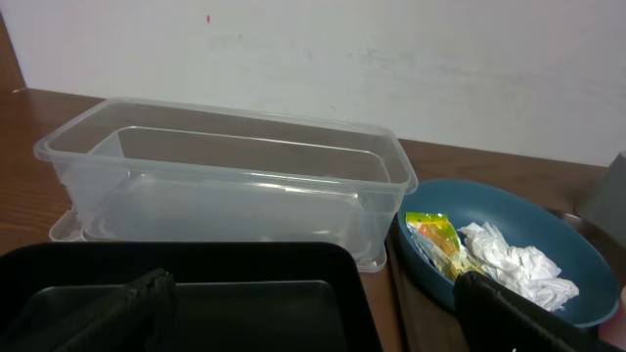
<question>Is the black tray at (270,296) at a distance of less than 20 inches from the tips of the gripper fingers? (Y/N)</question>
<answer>Y</answer>
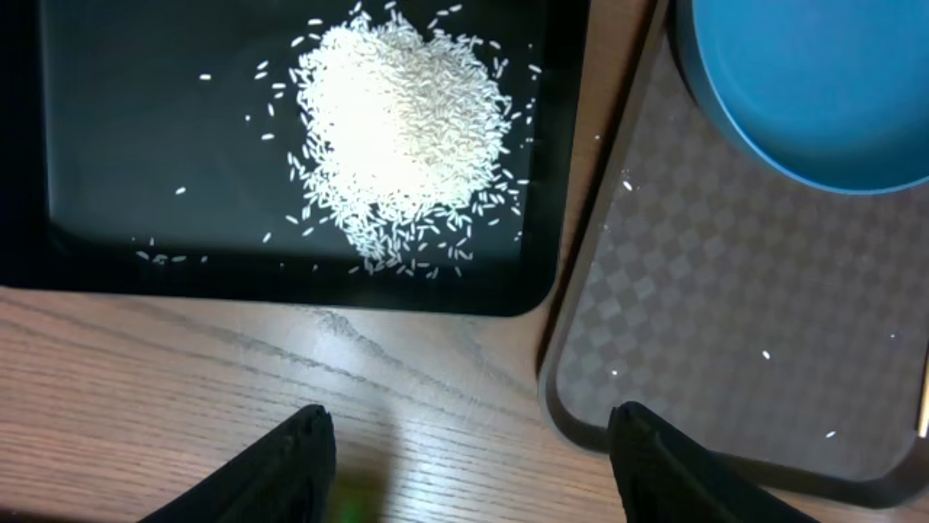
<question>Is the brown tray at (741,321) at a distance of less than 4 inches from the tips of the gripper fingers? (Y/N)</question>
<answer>N</answer>
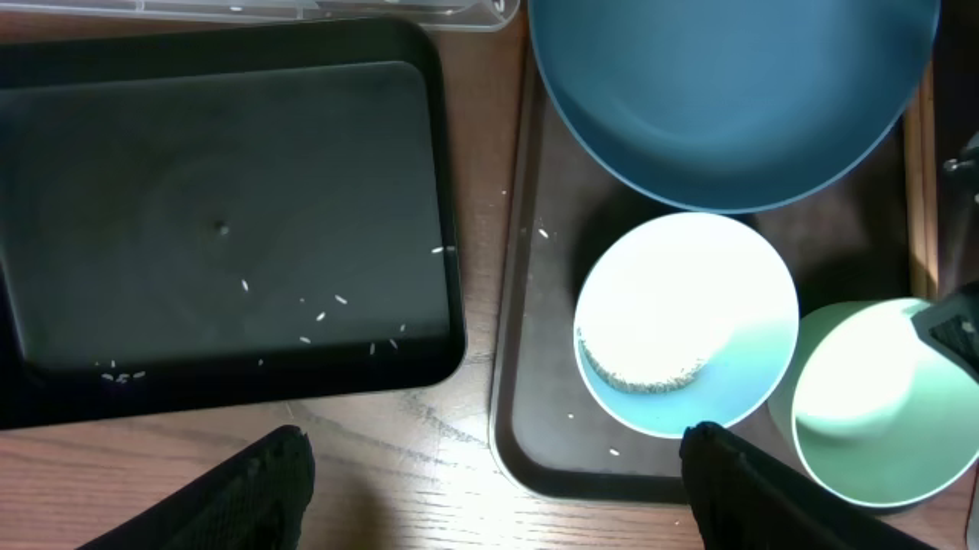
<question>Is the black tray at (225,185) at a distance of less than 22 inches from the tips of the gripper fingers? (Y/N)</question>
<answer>Y</answer>
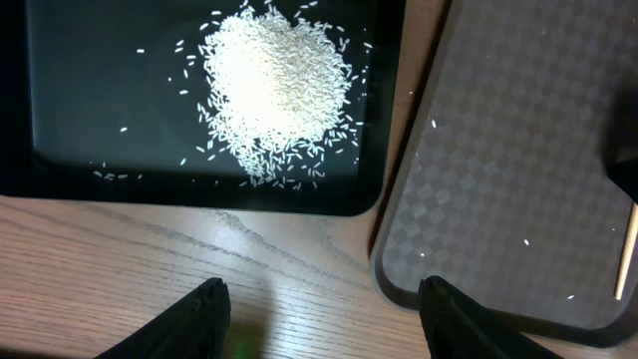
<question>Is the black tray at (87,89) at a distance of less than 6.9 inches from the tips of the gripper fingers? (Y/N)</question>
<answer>N</answer>
